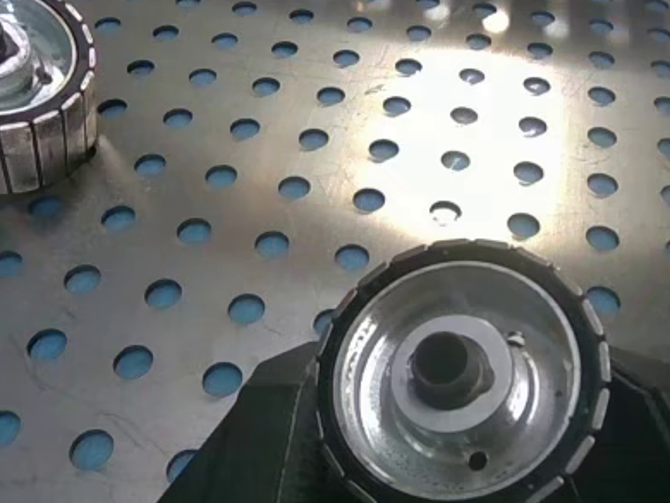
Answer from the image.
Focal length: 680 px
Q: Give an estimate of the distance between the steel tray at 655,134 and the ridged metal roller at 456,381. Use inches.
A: 4.0 in.
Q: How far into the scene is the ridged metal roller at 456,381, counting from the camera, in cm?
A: 8.8 cm.
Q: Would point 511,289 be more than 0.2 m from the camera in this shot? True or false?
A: False.
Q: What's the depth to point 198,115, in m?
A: 0.160 m.
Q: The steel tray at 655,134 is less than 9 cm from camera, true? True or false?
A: False.
